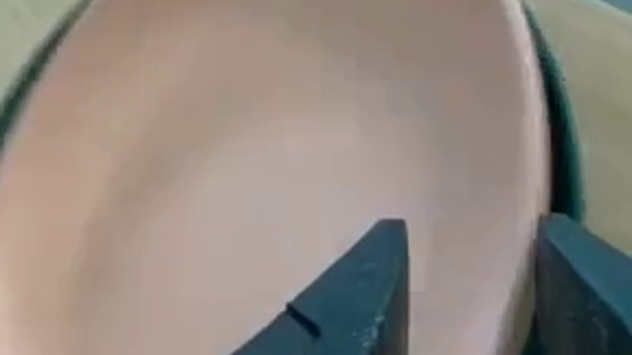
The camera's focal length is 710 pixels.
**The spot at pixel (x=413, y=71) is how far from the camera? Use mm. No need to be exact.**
173mm

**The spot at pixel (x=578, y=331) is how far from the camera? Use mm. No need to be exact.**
80mm

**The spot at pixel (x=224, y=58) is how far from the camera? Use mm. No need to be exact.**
225mm

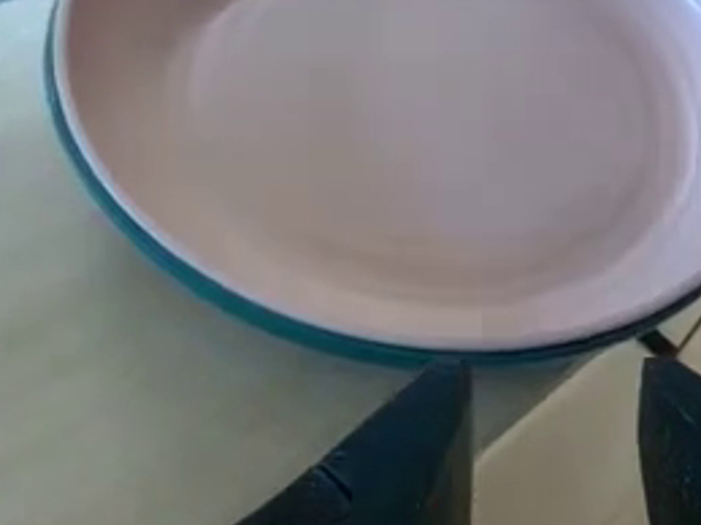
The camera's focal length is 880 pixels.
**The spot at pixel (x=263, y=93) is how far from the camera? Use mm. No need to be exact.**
263mm

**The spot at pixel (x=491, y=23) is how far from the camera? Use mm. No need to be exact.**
287mm

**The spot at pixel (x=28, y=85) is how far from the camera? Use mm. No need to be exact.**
263mm

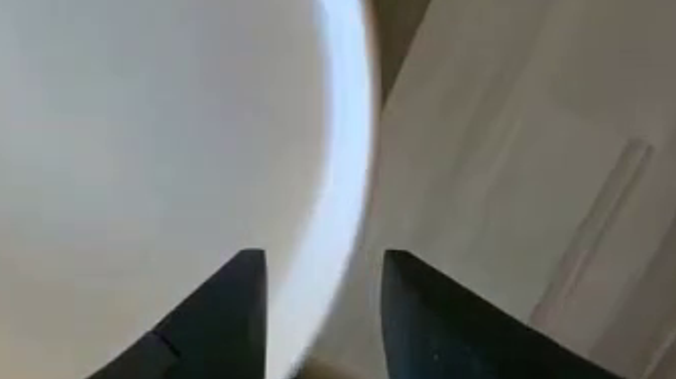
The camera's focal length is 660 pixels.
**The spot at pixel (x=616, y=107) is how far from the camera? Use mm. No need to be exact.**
277mm

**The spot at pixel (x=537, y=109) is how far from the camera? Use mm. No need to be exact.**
281mm

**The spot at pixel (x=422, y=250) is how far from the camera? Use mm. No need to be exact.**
306mm

